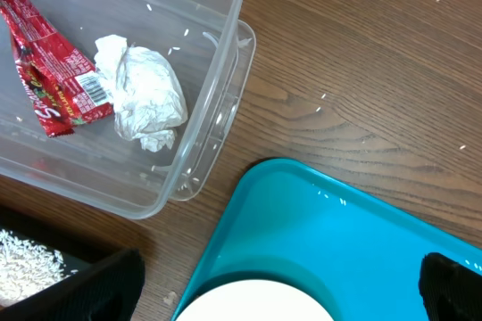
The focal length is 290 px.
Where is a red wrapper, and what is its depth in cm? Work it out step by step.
Location: (59, 77)
Opposite edges: (19, 73), (75, 48)
Size in the image = √((75 - 19)² + (73 - 48)²) = 61 px
True size ≈ 5.1 cm
Distance from the camera = focal length · true size / size in the image = 290 · 5.1 / 61 = 24.2 cm
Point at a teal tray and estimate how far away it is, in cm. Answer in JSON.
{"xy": [309, 234], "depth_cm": 30.6}
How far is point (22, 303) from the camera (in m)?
0.06
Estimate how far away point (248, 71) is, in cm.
30.0
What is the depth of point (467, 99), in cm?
31.3
